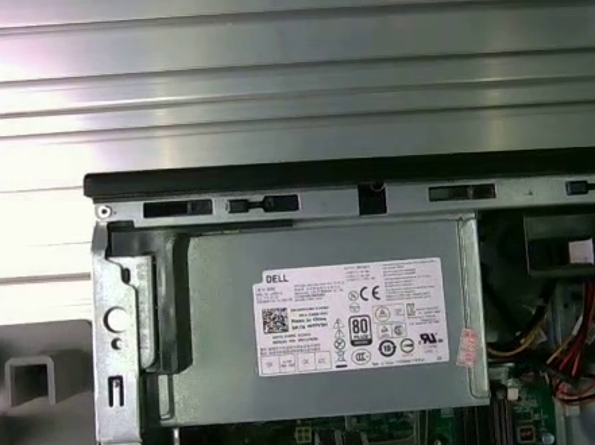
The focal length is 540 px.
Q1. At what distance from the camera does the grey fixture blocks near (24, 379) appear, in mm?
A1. 333 millimeters

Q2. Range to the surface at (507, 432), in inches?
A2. 13.4 inches

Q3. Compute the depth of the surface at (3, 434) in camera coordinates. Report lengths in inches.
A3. 13.9 inches

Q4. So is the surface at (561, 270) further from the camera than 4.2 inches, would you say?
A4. Yes

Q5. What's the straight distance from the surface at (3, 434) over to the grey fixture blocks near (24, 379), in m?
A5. 0.056 meters

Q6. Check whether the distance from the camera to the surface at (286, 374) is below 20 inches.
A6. Yes

